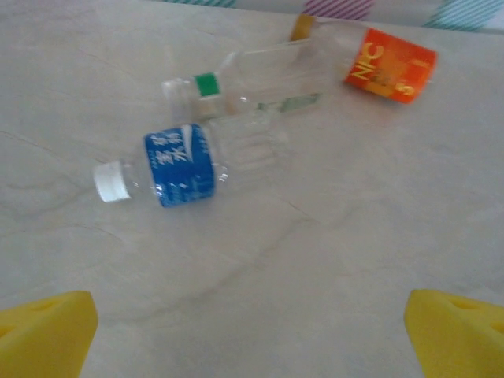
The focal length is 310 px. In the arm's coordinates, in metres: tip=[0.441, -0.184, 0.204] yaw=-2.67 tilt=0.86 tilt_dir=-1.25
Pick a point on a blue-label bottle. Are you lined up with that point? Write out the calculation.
Blue-label bottle: pixel (179, 166)
Going straight down, the gripper lands at: (212, 314)
Gap right in the picture ≈ -0.031 m
Gap up in the picture ≈ 0.101 m
Picture right, in the arm's axes = (cos(yaw), sin(yaw)) = (cos(-2.67), sin(-2.67)) = (-0.891, -0.454)
Picture up, in the arm's axes = (-sin(yaw), cos(yaw)) = (0.454, -0.891)
Move = gap right × picture right + gap up × picture up = -0.031 × (-0.891, -0.454) + 0.101 × (0.454, -0.891) = (0.073, -0.076) m
Target = tip + move = (0.441, -0.184) + (0.073, -0.076) = (0.514, -0.260) m
Length of the move = √(0.073² + (-0.076)²) = 0.105 m
Lined up (within 0.02 m)? 0.105 ≥ 0.02, so no
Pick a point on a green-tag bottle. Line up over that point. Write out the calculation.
Green-tag bottle: pixel (252, 83)
Going straight down, the gripper lands at: (212, 314)
Gap right in the picture ≈ 0.025 m
Gap up in the picture ≈ 0.195 m
Picture right, in the arm's axes = (cos(yaw), sin(yaw)) = (cos(-2.67), sin(-2.67)) = (-0.891, -0.454)
Picture up, in the arm's axes = (-sin(yaw), cos(yaw)) = (0.454, -0.891)
Move = gap right × picture right + gap up × picture up = 0.025 × (-0.891, -0.454) + 0.195 × (0.454, -0.891) = (0.066, -0.185) m
Target = tip + move = (0.441, -0.184) + (0.066, -0.185) = (0.507, -0.369) m
Length of the move = √(0.066² + (-0.185)²) = 0.196 m
Lined up before the move (within 0.02 m)? 0.196 ≥ 0.02, so no
